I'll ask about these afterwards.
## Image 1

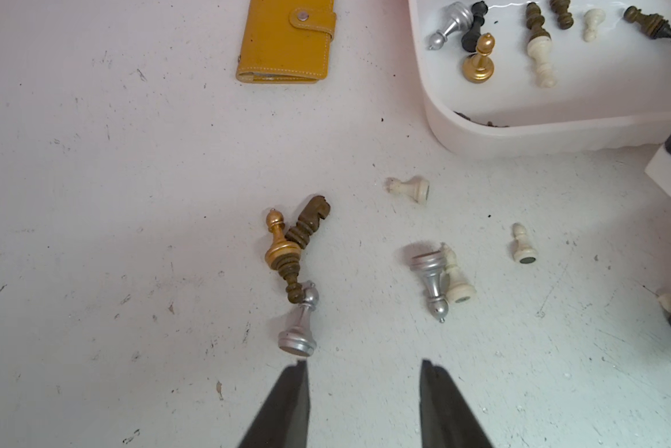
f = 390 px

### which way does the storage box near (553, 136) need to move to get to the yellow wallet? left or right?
left

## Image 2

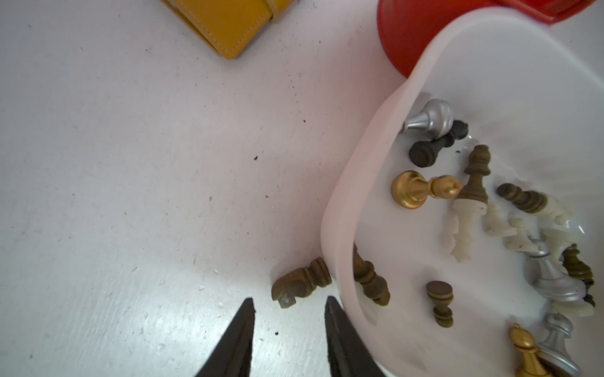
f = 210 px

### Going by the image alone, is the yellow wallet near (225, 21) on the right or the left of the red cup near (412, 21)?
left

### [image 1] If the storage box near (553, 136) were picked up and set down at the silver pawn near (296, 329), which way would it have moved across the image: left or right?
left

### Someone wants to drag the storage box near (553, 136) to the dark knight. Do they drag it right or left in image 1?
left

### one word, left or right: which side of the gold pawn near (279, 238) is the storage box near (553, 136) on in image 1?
right

